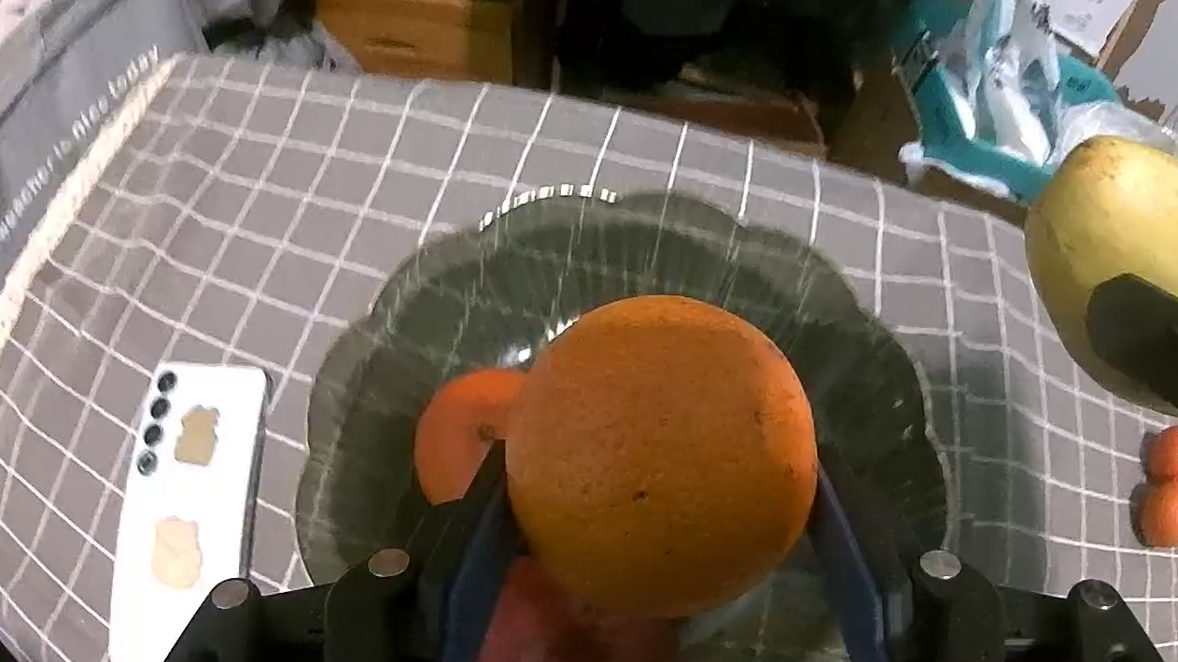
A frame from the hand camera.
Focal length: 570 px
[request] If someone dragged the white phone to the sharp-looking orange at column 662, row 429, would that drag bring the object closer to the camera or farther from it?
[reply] Closer
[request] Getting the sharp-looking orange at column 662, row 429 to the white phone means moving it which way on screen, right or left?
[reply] Left
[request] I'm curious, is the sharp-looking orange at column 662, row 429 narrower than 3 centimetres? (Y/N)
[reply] N
